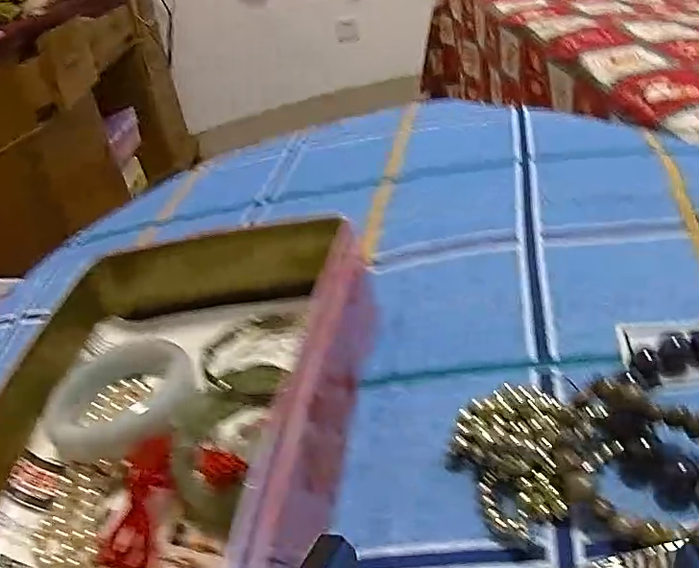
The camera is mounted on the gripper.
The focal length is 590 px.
Can you tell how far the spot at (556, 82) is from the camera? 664mm
How far is the spot at (323, 420) from me, looking through this camera? 188mm
Can you estimate how far the spot at (323, 420) is from the spot at (191, 112)? 2251mm
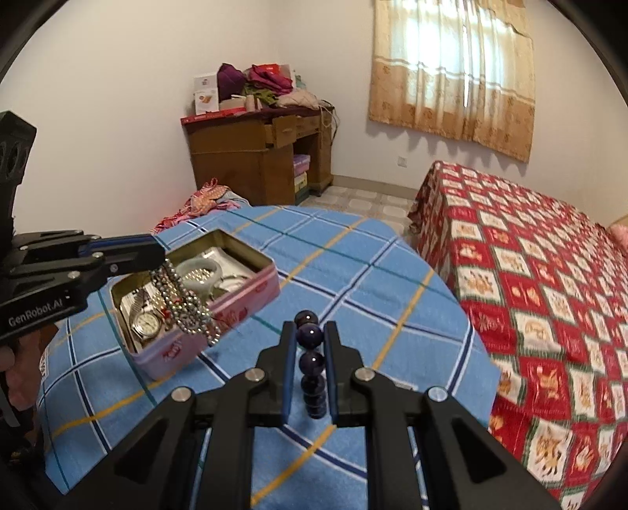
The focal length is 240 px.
Can you tell how far the spot at (125, 203) is from the camera? 981mm
How far is the spot at (495, 264) from me, looking through this camera? 346mm
Can you estimate how far the spot at (484, 419) is from the spot at (495, 264)? 324mm
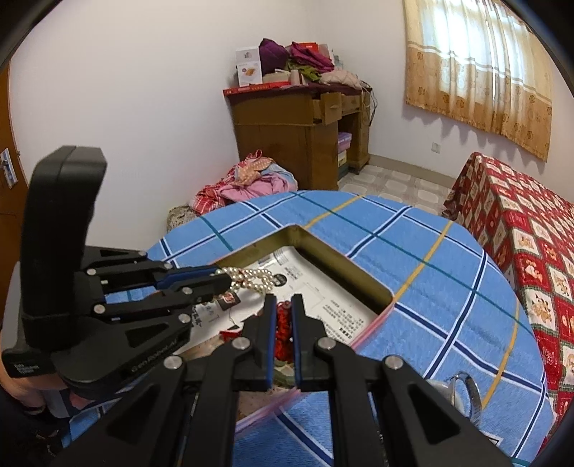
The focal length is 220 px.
Can you tell how far the spot at (428, 92) is from the camera? 1171mm
How far is the spot at (384, 221) from me, looking through this camera? 303mm
Can you estimate how far the spot at (100, 218) is from the spot at (298, 289)? 1084mm
